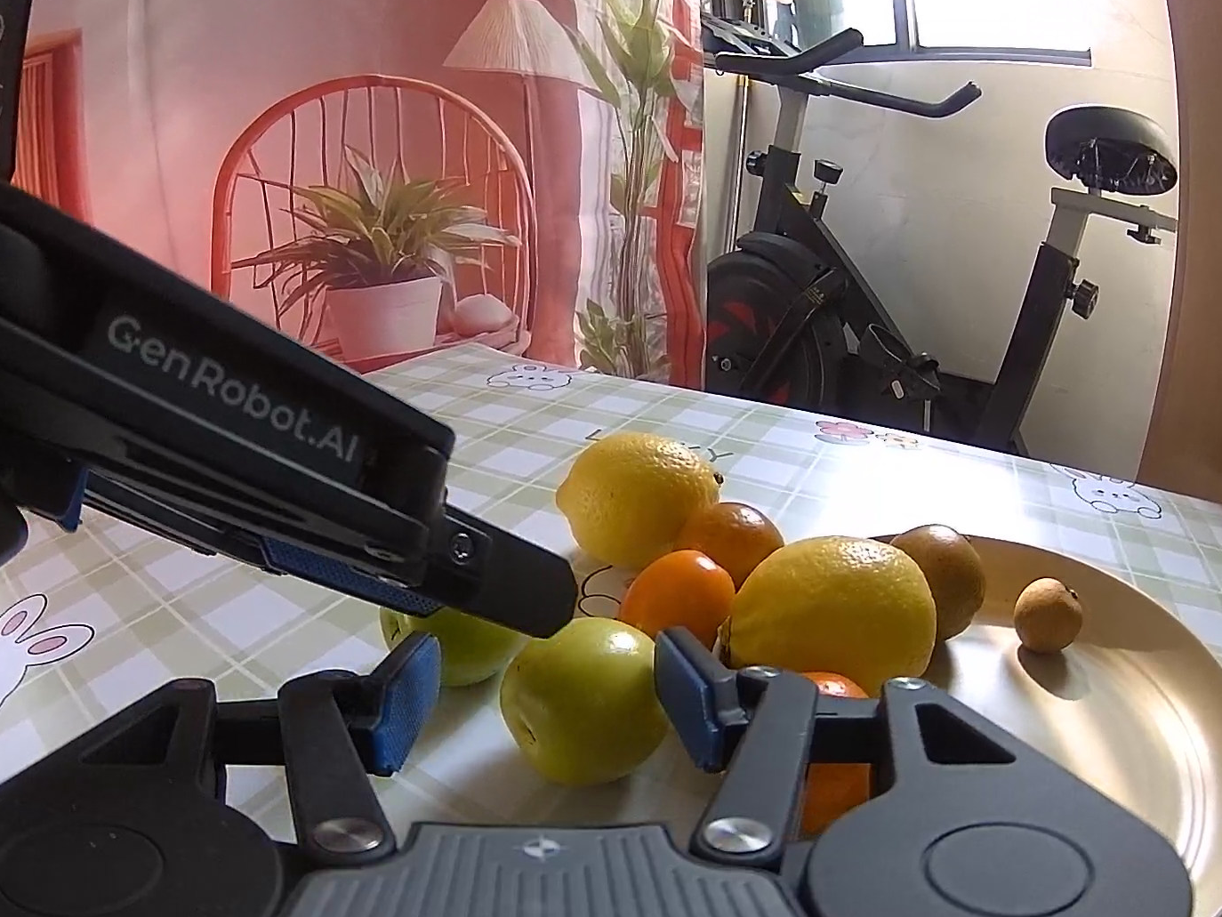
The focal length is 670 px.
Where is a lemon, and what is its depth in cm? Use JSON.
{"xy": [632, 490], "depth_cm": 24.2}
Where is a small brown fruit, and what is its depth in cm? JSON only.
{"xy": [1047, 607], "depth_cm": 17.7}
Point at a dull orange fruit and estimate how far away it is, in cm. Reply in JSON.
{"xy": [731, 534], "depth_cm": 22.0}
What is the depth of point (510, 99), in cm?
71.2
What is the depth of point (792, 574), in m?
0.168
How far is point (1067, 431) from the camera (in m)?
0.952
